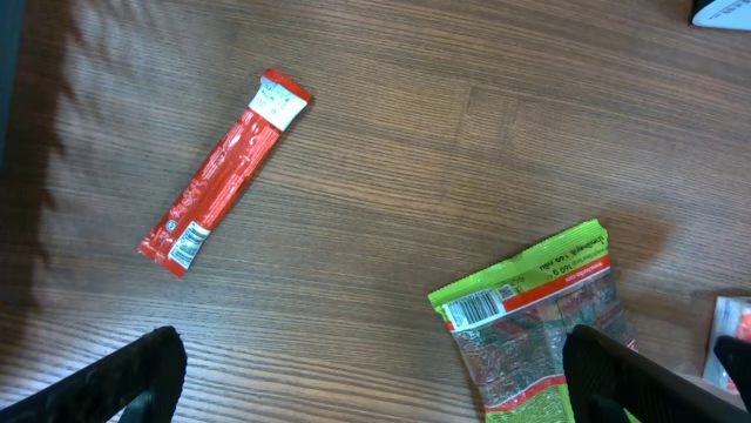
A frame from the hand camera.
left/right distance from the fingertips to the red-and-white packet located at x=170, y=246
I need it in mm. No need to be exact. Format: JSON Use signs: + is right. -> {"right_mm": -137}
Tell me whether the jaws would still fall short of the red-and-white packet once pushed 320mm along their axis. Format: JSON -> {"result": false}
